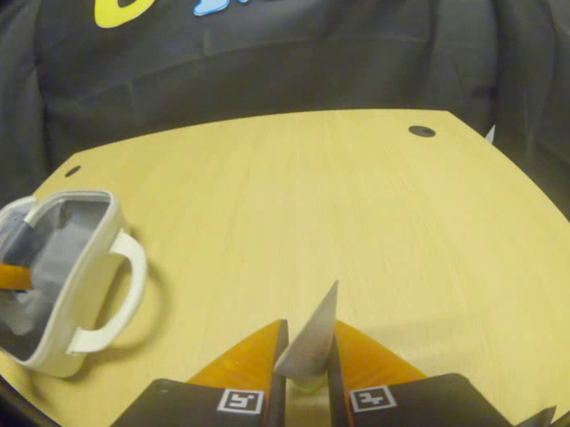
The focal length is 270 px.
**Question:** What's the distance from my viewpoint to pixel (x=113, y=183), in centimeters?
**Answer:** The camera is 45.0 centimeters from pixel (x=113, y=183).

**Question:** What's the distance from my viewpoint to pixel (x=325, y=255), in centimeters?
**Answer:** The camera is 25.7 centimeters from pixel (x=325, y=255).

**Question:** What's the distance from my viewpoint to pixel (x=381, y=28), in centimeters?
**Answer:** The camera is 47.1 centimeters from pixel (x=381, y=28).

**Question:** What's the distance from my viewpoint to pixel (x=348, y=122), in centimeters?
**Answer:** The camera is 50.8 centimeters from pixel (x=348, y=122).

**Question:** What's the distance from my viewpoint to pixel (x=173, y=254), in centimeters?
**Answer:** The camera is 28.5 centimeters from pixel (x=173, y=254).

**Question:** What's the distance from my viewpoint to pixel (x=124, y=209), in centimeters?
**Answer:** The camera is 37.1 centimeters from pixel (x=124, y=209).

